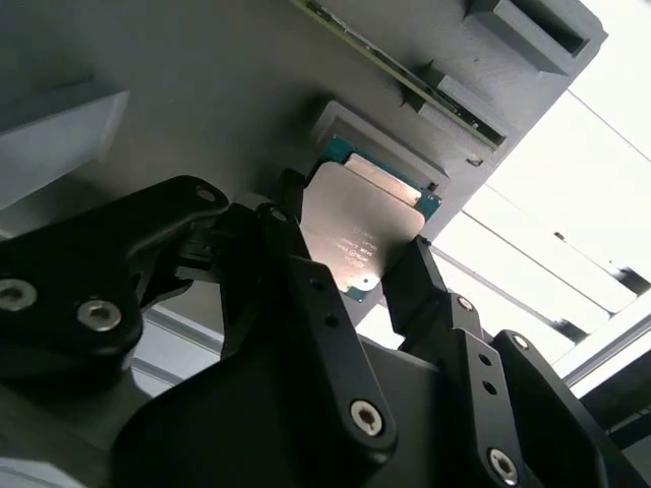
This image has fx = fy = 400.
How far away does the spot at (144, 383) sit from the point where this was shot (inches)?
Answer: 9.5in
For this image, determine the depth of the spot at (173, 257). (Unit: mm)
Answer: 99mm
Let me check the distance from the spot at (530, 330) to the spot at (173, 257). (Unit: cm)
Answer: 19.7cm
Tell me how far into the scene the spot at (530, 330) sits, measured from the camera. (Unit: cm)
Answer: 21.9cm
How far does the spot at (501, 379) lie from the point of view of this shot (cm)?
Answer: 8.8cm
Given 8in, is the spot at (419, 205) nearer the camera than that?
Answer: yes
